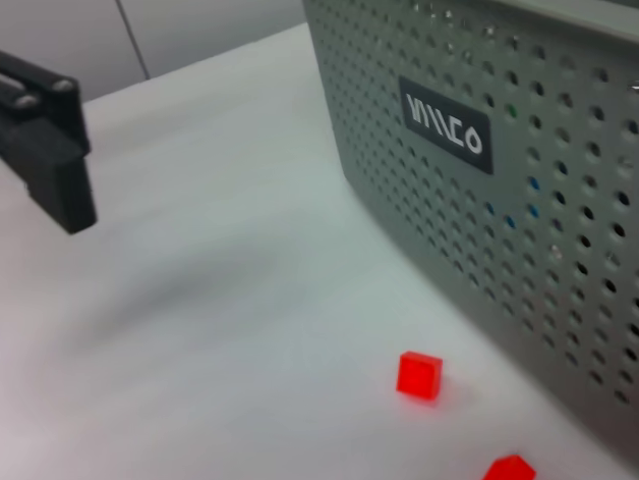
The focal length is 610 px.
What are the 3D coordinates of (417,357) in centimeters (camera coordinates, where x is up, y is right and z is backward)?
(-4.9, 4.1, -25.8)

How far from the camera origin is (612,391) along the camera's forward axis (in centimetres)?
19.9

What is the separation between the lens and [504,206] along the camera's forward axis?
0.209 metres

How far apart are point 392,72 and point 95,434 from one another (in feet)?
0.663

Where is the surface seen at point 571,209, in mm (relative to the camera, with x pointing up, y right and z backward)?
(9, 72, -178)

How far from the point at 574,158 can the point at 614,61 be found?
0.033 m

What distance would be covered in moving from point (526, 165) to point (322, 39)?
151mm

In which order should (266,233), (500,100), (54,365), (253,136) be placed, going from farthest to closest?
1. (253,136)
2. (266,233)
3. (54,365)
4. (500,100)

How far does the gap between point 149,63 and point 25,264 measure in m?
0.321

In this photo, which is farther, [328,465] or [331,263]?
[331,263]

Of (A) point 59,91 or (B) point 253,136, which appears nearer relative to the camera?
(A) point 59,91

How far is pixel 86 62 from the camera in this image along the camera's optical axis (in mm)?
626

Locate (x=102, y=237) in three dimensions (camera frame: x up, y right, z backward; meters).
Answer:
(0.001, -0.140, -0.401)

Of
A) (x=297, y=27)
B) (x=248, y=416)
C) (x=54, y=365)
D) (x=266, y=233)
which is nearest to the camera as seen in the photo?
(x=248, y=416)

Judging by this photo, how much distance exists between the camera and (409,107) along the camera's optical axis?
241 millimetres

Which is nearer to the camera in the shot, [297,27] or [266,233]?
[266,233]

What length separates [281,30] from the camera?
2.212ft

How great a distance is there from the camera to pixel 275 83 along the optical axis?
0.539 meters

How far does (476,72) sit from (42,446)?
0.240 meters

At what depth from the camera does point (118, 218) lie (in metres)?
0.417

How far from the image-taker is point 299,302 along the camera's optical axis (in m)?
0.317

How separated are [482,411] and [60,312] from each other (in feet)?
0.774

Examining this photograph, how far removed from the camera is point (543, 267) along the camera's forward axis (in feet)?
0.665
